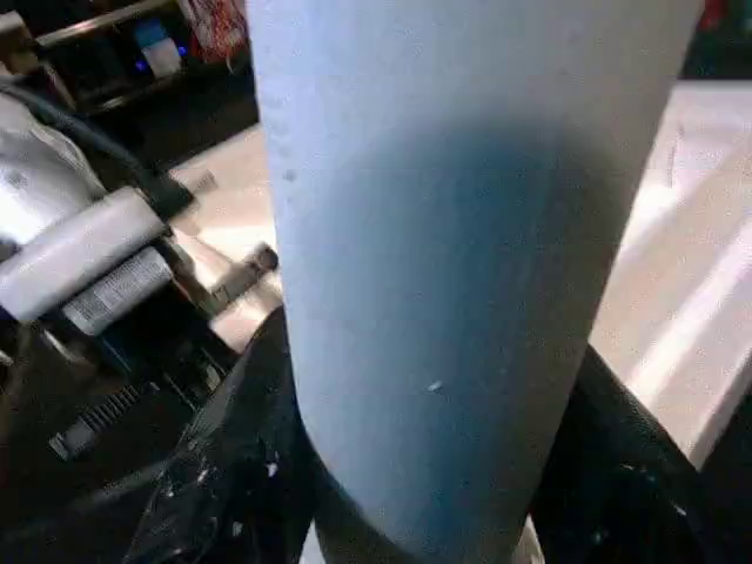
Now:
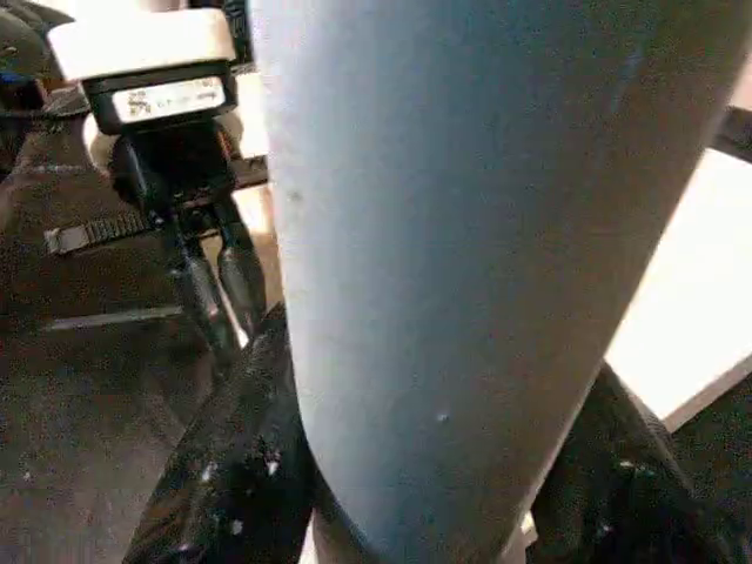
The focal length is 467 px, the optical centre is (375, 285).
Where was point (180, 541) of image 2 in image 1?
on the gripper
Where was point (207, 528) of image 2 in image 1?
on the gripper
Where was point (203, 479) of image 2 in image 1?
on the gripper
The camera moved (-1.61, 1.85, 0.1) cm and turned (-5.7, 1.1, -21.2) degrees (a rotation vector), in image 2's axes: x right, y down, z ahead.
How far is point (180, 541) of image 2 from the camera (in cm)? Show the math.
In image 1: it moves with the camera, so can't triangulate
Depth by eye: about 5.3 cm
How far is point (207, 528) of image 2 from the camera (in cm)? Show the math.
In image 1: it moves with the camera, so can't triangulate
Depth by eye: about 5.4 cm
